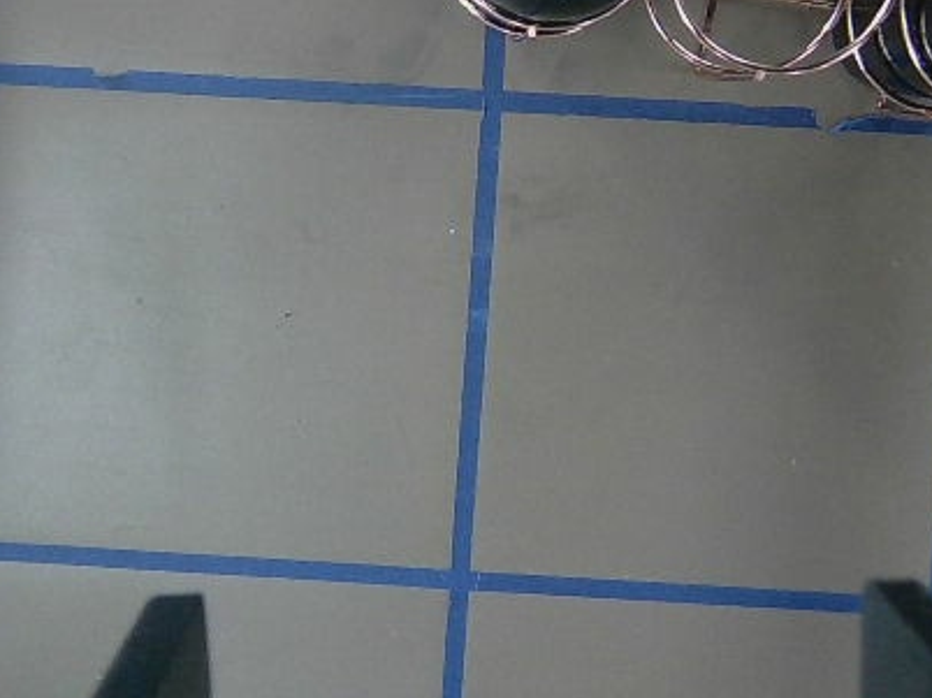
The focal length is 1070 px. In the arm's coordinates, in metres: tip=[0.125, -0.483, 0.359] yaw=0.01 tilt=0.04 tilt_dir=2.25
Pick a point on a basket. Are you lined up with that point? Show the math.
Basket: pixel (768, 8)
Spot straight below the gripper: (496, 292)
Gap right in the picture ≈ 0.128 m
Gap up in the picture ≈ 0.133 m
Picture right, in the arm's axes = (cos(yaw), sin(yaw)) = (cos(0.01), sin(0.01)) = (1.000, 0.010)
Picture up, in the arm's axes = (-sin(yaw), cos(yaw)) = (-0.010, 1.000)
Move = gap right × picture right + gap up × picture up = 0.128 × (1.000, 0.010) + 0.133 × (-0.010, 1.000) = (0.127, 0.134) m
Goal = tip + move = (0.125, -0.483) + (0.127, 0.134) = (0.252, -0.349) m
Length of the move = √(0.127² + 0.134²) = 0.185 m
Lined up (within 0.02 m)? 0.185 ≥ 0.02, so no
